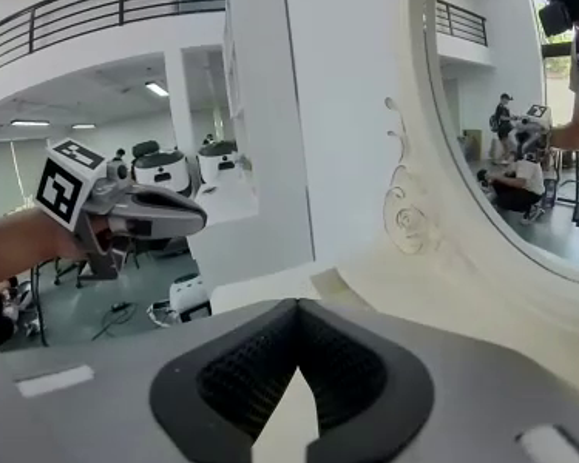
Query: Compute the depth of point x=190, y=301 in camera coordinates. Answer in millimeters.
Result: It's roughly 1464 mm from the lens.
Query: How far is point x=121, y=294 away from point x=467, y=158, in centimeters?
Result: Estimated: 255.6 cm.
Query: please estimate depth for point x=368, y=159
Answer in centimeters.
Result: Looks like 52.1 cm.
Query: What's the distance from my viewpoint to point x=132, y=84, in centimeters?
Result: I'd estimate 328.6 cm.
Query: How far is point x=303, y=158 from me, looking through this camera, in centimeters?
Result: That's 110.3 cm.
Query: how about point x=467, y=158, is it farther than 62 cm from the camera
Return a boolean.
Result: False
